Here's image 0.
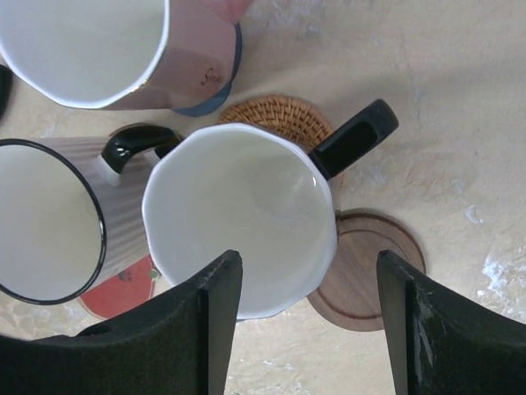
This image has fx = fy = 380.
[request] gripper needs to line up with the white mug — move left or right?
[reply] Left.
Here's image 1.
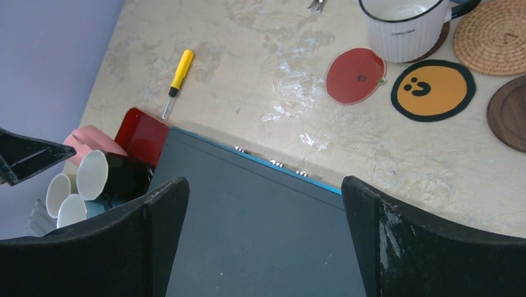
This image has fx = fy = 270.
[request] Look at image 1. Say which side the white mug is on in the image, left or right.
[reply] Right.
